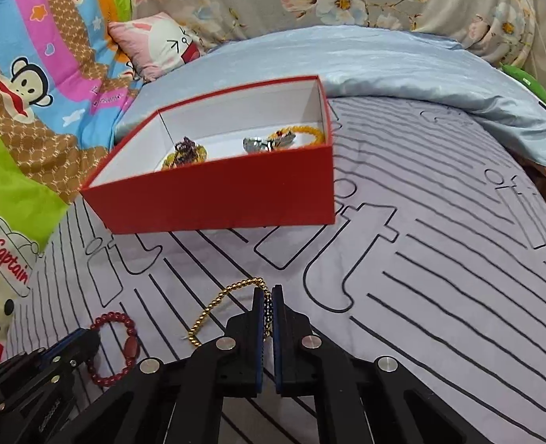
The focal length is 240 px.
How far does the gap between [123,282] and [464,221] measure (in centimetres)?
29.0

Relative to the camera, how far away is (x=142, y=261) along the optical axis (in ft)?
0.627

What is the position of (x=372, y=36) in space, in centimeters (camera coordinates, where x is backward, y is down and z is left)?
(-67.7, -71.2, -37.9)

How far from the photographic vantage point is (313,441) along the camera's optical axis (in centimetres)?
8.6

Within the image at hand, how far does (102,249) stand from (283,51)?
657mm

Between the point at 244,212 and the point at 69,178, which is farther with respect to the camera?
the point at 69,178

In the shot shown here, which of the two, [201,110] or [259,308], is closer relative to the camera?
[259,308]

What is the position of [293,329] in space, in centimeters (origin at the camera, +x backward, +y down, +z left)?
(-8.6, 4.1, -0.8)

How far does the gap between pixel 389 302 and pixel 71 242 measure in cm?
34.5

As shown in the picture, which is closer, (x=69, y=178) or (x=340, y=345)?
(x=340, y=345)

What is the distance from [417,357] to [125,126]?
1.846 feet

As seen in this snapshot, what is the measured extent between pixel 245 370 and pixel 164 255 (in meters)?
0.151

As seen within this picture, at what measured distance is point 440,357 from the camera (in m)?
0.098

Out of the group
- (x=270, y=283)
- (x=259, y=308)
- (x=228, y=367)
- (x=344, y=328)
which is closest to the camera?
(x=228, y=367)

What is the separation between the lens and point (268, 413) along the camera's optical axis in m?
0.102

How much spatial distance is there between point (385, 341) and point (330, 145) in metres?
0.115

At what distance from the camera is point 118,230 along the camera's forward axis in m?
0.217

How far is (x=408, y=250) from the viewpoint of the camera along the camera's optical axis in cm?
15.0

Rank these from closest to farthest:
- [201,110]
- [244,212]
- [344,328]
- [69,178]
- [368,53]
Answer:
[344,328], [244,212], [201,110], [69,178], [368,53]

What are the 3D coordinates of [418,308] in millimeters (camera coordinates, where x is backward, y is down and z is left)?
(-122, 51, -88)

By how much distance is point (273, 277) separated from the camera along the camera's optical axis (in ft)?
0.523

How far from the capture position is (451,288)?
0.404 ft

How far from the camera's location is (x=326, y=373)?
0.060 meters
